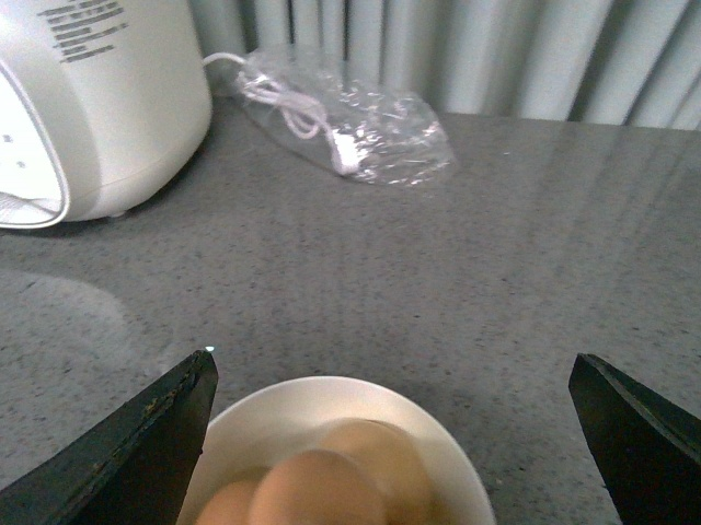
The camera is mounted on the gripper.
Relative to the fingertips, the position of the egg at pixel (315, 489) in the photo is lower.
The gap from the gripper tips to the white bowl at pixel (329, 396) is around 9.1 centimeters.
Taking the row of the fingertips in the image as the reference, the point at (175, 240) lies above it.
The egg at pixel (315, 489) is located 4.8 centimeters from the end effector's fingertips.
